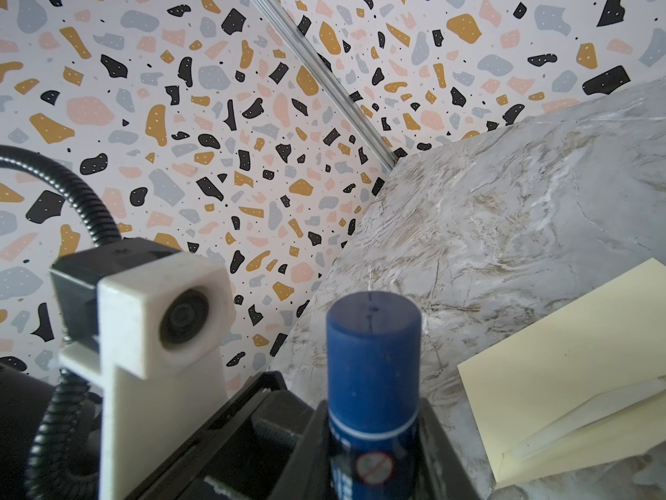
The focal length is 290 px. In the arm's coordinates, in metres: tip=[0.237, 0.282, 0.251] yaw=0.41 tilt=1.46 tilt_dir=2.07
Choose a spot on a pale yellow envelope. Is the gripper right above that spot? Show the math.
Pale yellow envelope: at (613, 350)
Spot straight below the gripper: (369, 414)
Error right in the picture ≈ 0.089 m
Error up in the picture ≈ 0.109 m
Picture right, in the arm's axes = (cos(yaw), sin(yaw)) = (cos(0.41), sin(0.41)) = (0.917, 0.399)
Picture up, in the arm's axes = (-sin(yaw), cos(yaw)) = (-0.399, 0.917)
Move = error right × picture right + error up × picture up = 0.089 × (0.917, 0.399) + 0.109 × (-0.399, 0.917) = (0.038, 0.135) m
Goal = tip + move = (0.237, 0.282) + (0.038, 0.135) = (0.275, 0.417) m
Length of the move = √(0.038² + 0.135²) = 0.140 m
Lined up (within 0.02 m)? 0.140 ≥ 0.02, so no
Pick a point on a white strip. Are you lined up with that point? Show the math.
White strip: at (592, 413)
Spot straight below the gripper: (369, 414)
Error right in the picture ≈ 0.048 m
Error up in the picture ≈ 0.072 m
Picture right, in the arm's axes = (cos(yaw), sin(yaw)) = (cos(0.41), sin(0.41)) = (0.917, 0.399)
Picture up, in the arm's axes = (-sin(yaw), cos(yaw)) = (-0.399, 0.917)
Move = error right × picture right + error up × picture up = 0.048 × (0.917, 0.399) + 0.072 × (-0.399, 0.917) = (0.015, 0.085) m
Goal = tip + move = (0.237, 0.282) + (0.015, 0.085) = (0.252, 0.367) m
Length of the move = √(0.015² + 0.085²) = 0.086 m
Lined up (within 0.02 m)? 0.086 ≥ 0.02, so no
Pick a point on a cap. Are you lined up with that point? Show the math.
Cap: at (373, 342)
Spot straight below the gripper: (369, 414)
Error right in the picture ≈ 0.029 m
Error up in the picture ≈ -0.007 m, ignoring height (the point only appears above the landing spot because of the viewpoint)
Picture right, in the arm's axes = (cos(yaw), sin(yaw)) = (cos(0.41), sin(0.41)) = (0.917, 0.399)
Picture up, in the arm's axes = (-sin(yaw), cos(yaw)) = (-0.399, 0.917)
Move = error right × picture right + error up × picture up = 0.029 × (0.917, 0.399) + (-0.007) × (-0.399, 0.917) = (0.029, 0.005) m
Goal = tip + move = (0.237, 0.282) + (0.029, 0.005) = (0.266, 0.287) m
Length of the move = √(0.029² + 0.005²) = 0.029 m
Lined up (within 0.02 m)? 0.029 ≥ 0.02, so no
